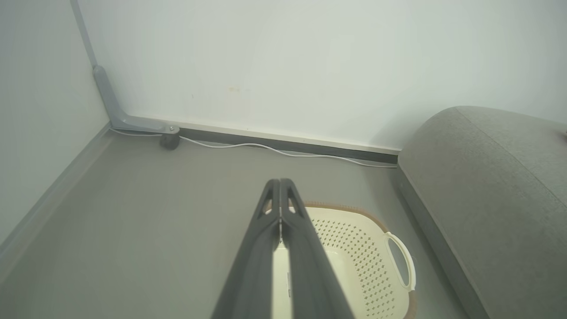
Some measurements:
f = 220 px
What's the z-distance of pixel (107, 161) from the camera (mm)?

664 mm

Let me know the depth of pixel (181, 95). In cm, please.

70.0 cm

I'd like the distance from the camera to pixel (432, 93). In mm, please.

718 mm

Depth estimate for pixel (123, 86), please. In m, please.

0.666 m

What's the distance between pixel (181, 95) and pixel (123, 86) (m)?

0.180 m

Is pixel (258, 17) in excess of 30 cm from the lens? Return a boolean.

true

